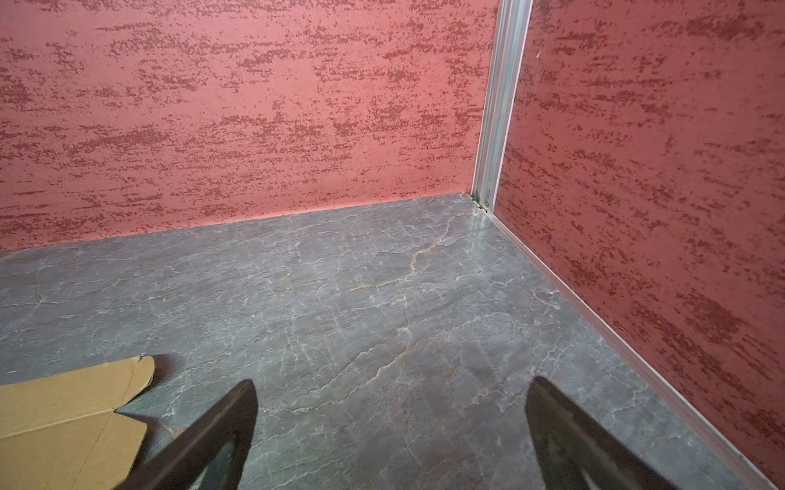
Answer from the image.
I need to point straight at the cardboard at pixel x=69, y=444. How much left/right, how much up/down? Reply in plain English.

The offset is 223 millimetres to the left and 123 millimetres down.

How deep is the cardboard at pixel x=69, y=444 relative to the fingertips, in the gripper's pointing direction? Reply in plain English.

Still 53 millimetres.

